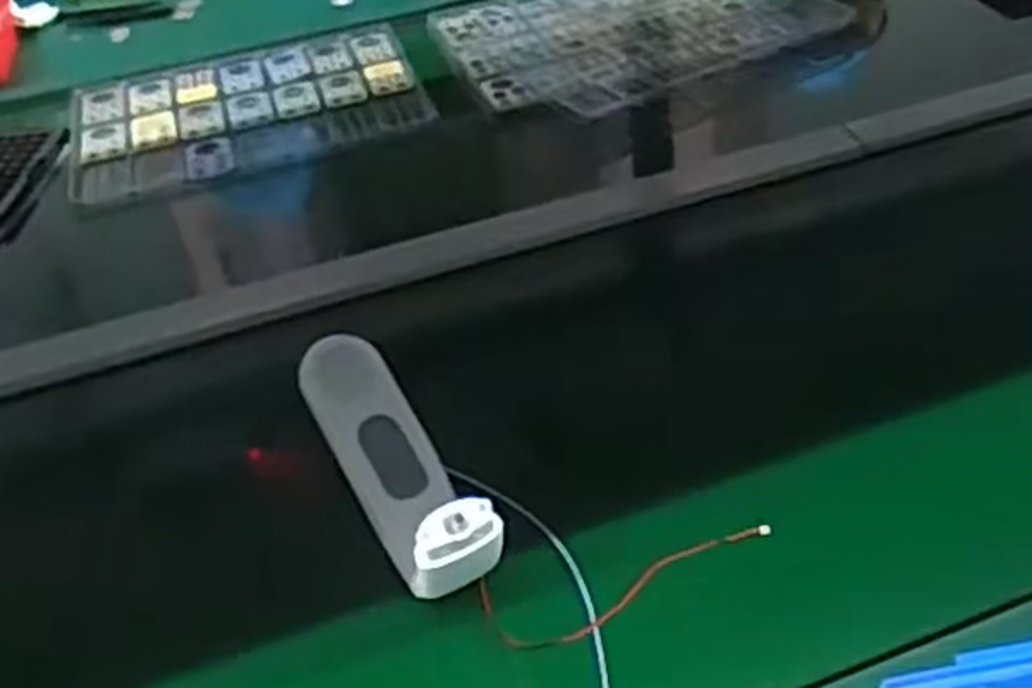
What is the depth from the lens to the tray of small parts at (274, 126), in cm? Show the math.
Edges: (72, 155), (418, 77)
True size across the line of sight ~ 33.7 cm
Apparent size = sqrt((418 - 72)**2 + (155 - 77)**2) = 355 px
Focal length ~ 1090 px
Distance = focal length * true size / apparent size = 1090 * 33.7 / 355 = 103.5 cm
